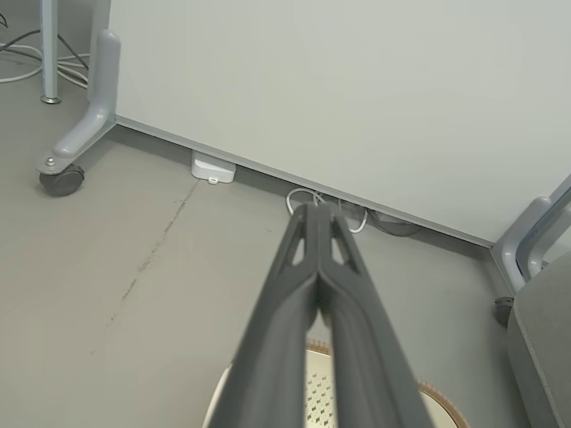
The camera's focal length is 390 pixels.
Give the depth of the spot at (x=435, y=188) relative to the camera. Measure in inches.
About 32.0 inches
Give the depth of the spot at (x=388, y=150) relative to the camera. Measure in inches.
About 30.3 inches
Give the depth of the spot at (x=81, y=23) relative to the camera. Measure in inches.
About 48.3 inches
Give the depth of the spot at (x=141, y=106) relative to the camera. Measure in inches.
About 30.9 inches
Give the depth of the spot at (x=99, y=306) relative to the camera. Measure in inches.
About 23.1 inches
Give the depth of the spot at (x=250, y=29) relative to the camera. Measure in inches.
About 25.9 inches
